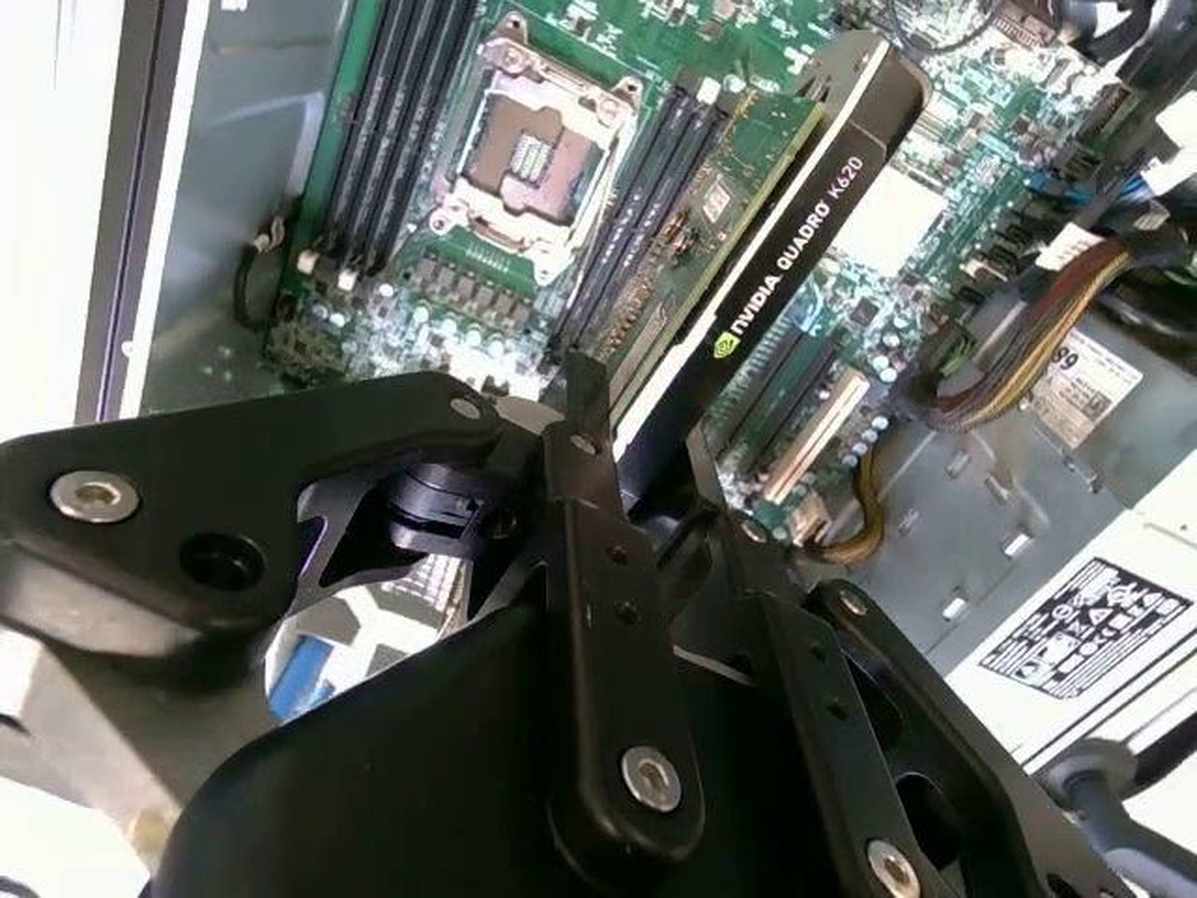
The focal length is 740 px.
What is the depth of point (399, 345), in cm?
38.9
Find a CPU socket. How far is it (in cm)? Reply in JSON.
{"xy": [543, 144], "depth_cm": 33.5}
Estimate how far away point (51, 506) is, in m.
0.062
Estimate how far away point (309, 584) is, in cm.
9.2
